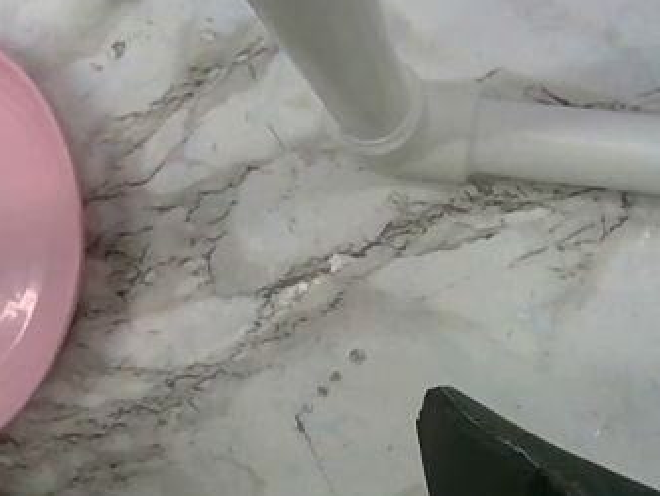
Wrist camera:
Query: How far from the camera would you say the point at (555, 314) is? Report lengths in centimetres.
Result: about 29.2 cm
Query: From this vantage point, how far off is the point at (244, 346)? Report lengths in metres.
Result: about 0.314 m
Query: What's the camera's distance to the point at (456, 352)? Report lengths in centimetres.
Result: about 29.8 cm
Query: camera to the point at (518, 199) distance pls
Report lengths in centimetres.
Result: about 29.8 cm
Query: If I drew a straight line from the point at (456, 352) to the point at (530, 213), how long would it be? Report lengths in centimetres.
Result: about 5.7 cm
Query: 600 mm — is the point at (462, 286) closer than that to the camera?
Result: yes
